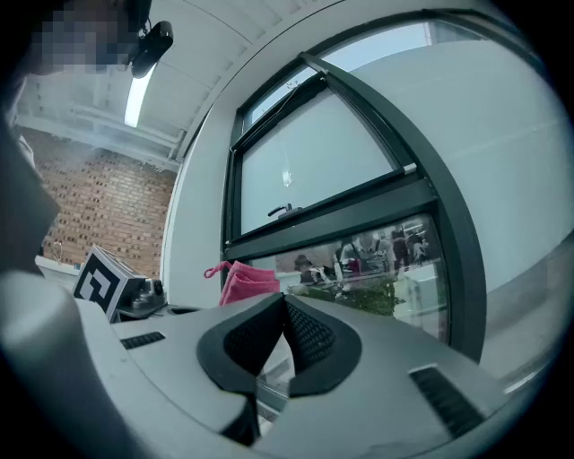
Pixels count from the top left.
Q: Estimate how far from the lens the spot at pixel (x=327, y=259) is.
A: 48.3 centimeters
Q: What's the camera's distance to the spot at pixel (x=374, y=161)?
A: 37.8 centimeters
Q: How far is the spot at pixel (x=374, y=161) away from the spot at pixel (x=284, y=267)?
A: 55.7 centimeters
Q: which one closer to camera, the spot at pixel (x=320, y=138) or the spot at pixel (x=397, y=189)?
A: the spot at pixel (x=397, y=189)
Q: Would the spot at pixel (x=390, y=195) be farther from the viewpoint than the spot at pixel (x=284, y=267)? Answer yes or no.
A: no
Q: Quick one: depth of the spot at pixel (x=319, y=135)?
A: 53.7 centimeters
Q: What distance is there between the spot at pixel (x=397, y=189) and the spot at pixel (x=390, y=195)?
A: 2.4 centimeters
